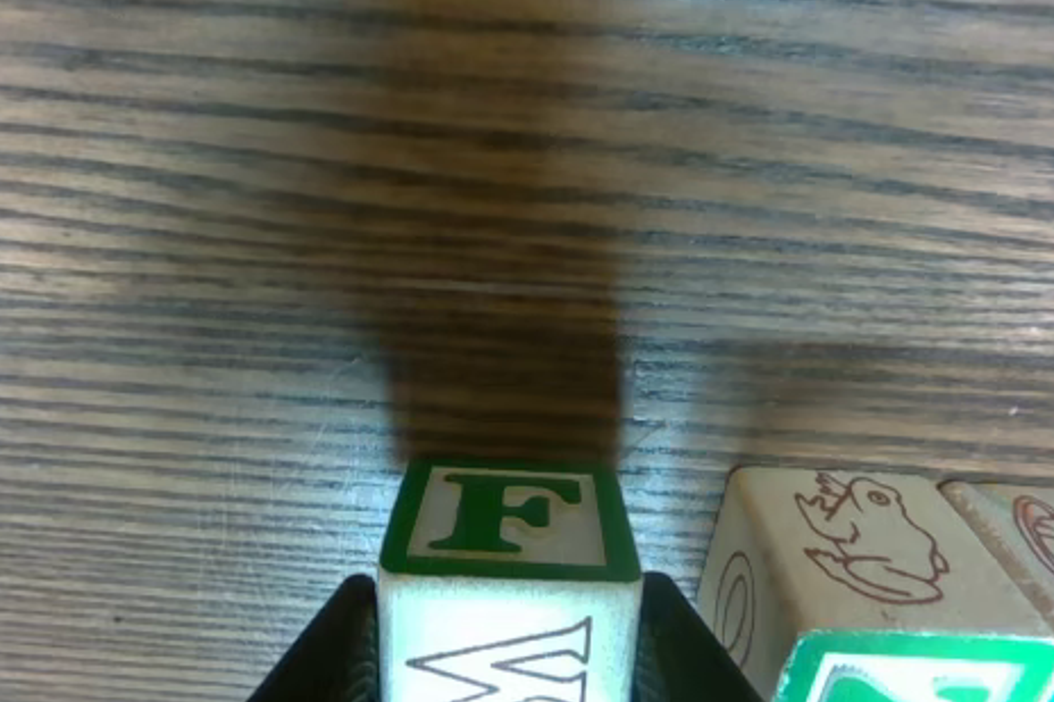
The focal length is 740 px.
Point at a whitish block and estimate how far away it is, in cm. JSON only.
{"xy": [880, 628], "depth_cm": 8.1}
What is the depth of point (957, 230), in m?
0.09
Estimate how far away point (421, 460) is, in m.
0.11
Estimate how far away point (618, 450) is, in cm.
10.7
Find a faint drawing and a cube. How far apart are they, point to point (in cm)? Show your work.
Faint drawing: at (884, 560), depth ≈ 9.2 cm
Cube: at (512, 562), depth ≈ 8.2 cm
Difference across the image ≈ 4.7 cm
Depth difference = 9.2 - 8.2 = 1.0 cm
Distance = √(difference across the image² + depth difference²) = √(4.7² + 1.0²) = 4.8 cm
